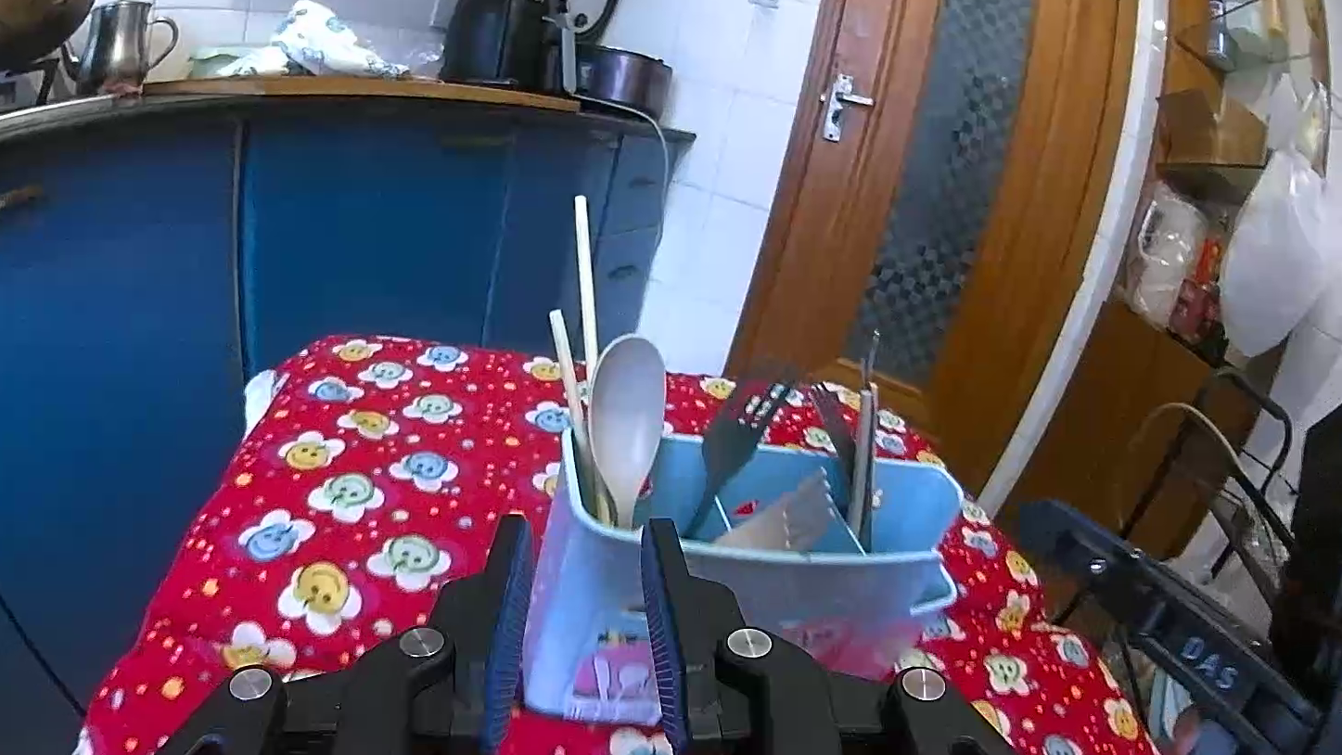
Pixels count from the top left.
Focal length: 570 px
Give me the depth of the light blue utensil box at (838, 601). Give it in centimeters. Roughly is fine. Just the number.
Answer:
19
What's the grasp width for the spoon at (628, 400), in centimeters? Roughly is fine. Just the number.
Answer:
3
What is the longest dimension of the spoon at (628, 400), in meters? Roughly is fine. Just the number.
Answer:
0.06
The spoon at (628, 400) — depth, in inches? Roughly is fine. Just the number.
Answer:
8
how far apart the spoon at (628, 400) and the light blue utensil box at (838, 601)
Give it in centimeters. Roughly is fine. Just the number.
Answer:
11
